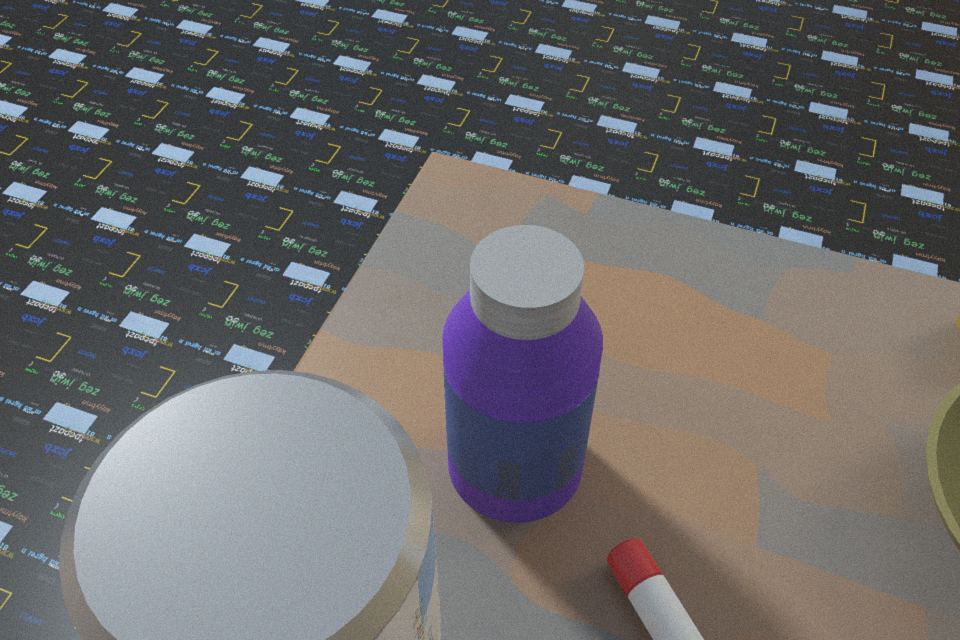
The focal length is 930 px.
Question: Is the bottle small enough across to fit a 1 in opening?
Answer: No.

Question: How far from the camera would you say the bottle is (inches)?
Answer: 9.8 in.

